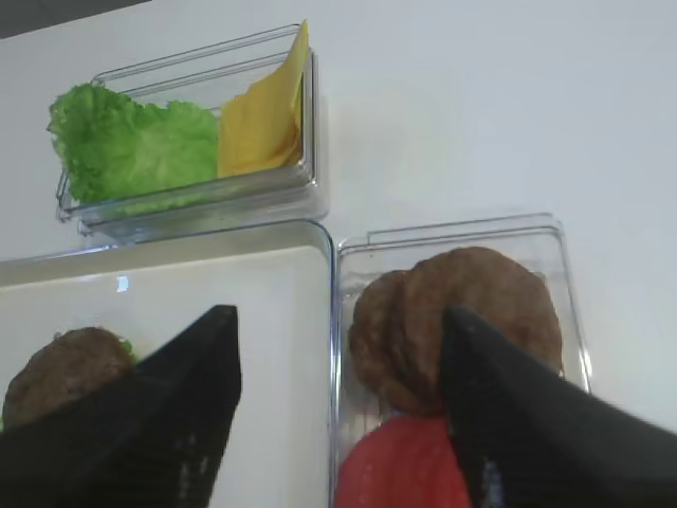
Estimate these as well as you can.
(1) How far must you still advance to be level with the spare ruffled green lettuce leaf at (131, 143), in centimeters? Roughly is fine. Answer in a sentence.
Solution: The gripper's remaining advance to be level with the spare ruffled green lettuce leaf at (131, 143) is 33cm.
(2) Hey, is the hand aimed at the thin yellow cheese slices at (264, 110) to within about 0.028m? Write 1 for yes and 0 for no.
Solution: 0
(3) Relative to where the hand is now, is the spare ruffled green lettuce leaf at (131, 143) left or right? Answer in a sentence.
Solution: Relative to my fingers, the spare ruffled green lettuce leaf at (131, 143) is on my left.
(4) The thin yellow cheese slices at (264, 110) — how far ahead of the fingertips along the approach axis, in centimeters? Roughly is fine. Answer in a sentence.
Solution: The gripper's remaining advance to be level with the thin yellow cheese slices at (264, 110) is 31cm.
